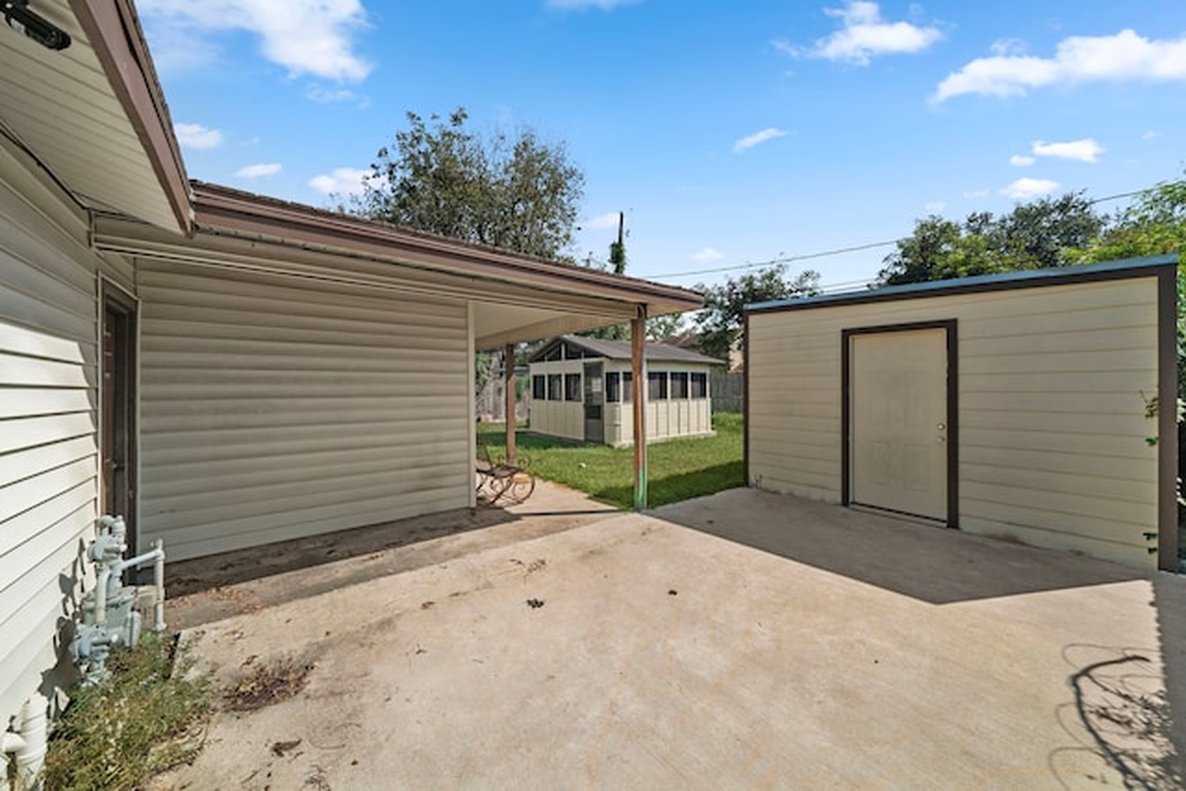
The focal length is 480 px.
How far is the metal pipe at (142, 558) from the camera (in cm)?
260.5
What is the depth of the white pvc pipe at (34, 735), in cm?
149.4
